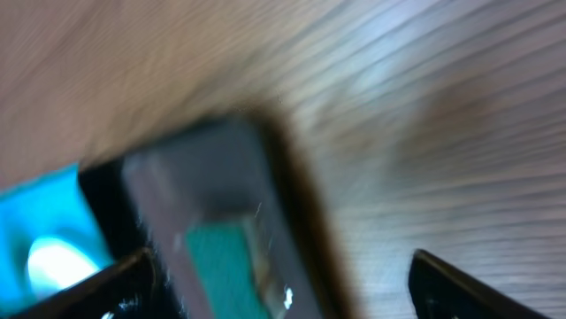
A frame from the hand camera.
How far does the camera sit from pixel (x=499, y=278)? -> 6.7 inches
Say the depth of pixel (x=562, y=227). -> 5.9 inches
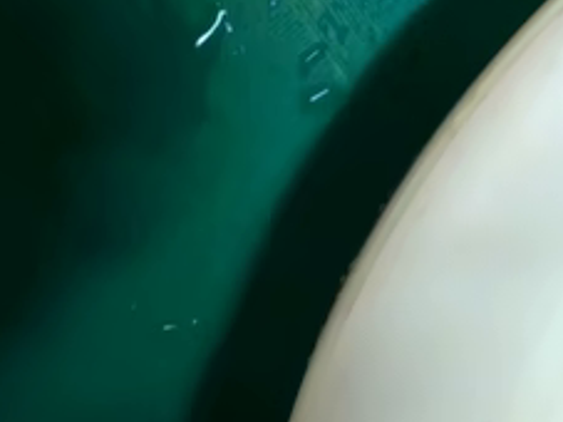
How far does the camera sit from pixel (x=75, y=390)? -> 3.9 inches
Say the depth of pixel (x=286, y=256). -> 3.9 inches
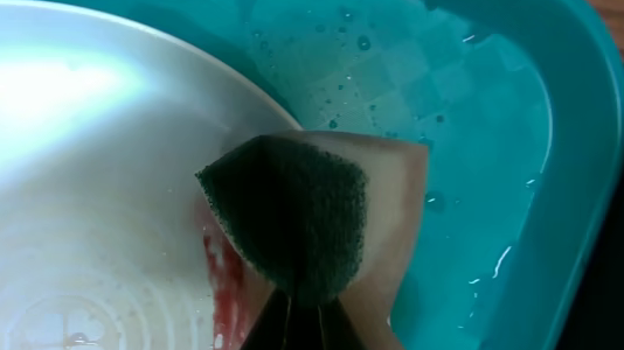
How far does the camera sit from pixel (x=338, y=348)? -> 2.5 inches
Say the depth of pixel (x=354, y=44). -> 4.7 inches
